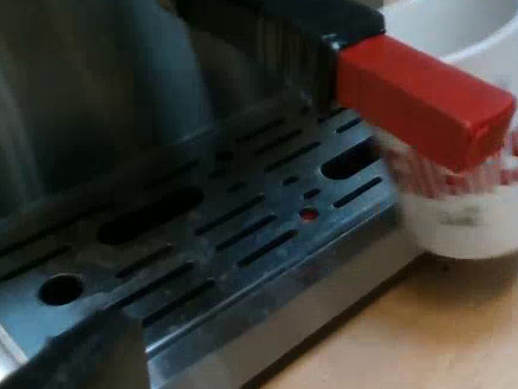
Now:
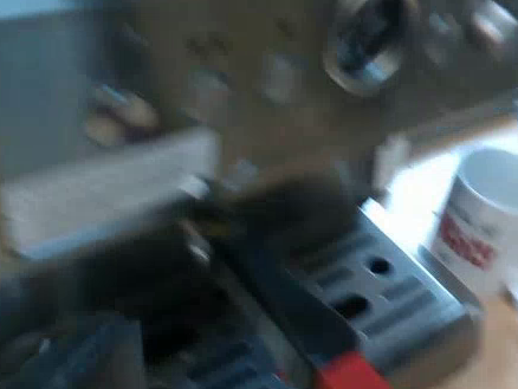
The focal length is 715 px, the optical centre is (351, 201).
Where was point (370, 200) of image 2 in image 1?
hidden
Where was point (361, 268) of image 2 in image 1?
hidden
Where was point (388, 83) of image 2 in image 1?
out of view
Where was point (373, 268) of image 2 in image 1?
hidden
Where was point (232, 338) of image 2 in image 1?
[242, 191]
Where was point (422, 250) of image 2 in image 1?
hidden
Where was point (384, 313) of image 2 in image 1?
hidden
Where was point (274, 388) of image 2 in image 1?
[301, 229]
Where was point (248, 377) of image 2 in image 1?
[268, 224]
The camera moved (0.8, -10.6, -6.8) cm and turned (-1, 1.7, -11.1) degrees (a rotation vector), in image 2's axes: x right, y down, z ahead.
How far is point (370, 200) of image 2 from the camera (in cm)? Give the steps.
Match in image 1: hidden, so can't triangulate
Depth ≈ 56.4 cm
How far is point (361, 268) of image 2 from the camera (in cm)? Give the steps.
Match in image 1: hidden, so can't triangulate
Depth ≈ 49.9 cm
